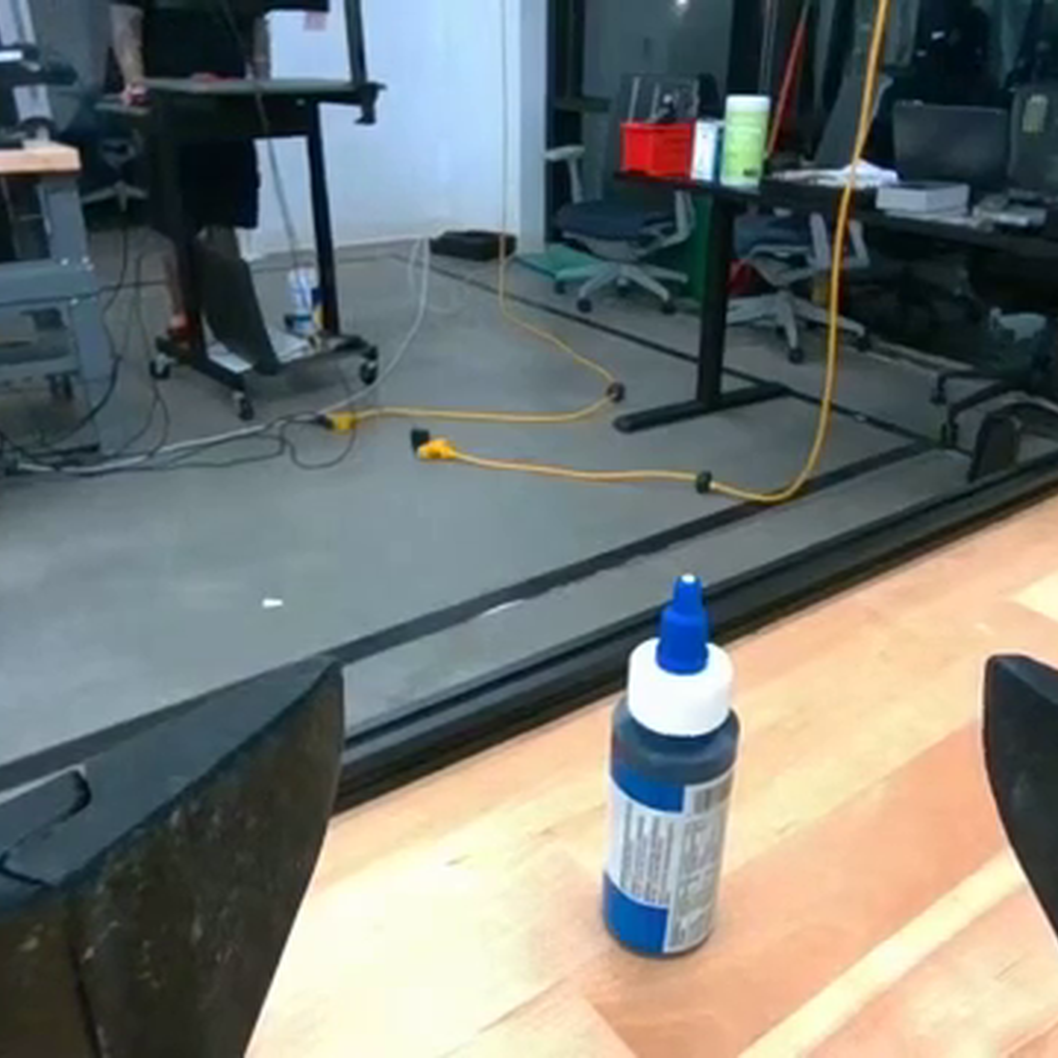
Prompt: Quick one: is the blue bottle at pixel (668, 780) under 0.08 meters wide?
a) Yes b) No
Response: a) Yes

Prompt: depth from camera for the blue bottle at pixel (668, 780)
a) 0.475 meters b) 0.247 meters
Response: b) 0.247 meters

